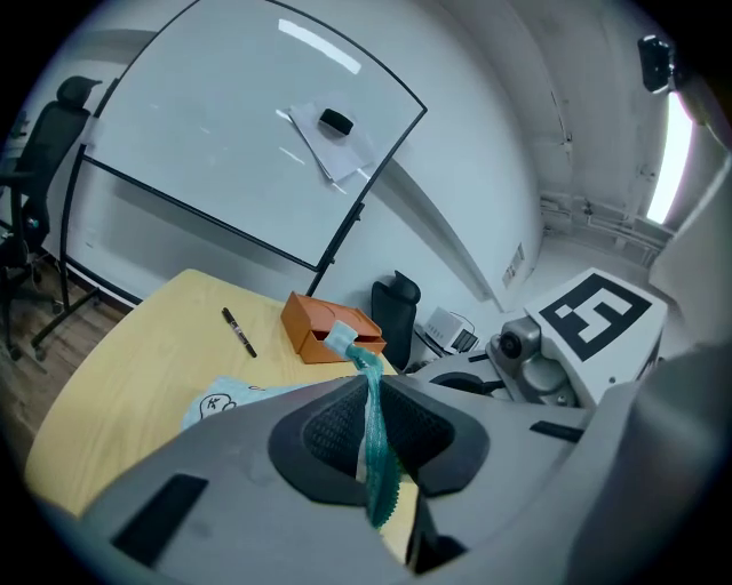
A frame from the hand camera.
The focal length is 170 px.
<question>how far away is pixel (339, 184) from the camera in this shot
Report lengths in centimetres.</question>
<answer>55.8 cm</answer>
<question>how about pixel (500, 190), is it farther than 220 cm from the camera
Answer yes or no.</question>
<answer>no</answer>
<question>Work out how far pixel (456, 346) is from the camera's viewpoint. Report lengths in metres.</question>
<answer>1.145 m</answer>
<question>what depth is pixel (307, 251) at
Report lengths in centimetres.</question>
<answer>61.6 cm</answer>
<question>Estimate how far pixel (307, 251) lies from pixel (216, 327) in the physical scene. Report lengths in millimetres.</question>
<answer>425 mm</answer>
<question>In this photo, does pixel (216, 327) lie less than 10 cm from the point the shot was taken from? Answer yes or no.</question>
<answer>no</answer>
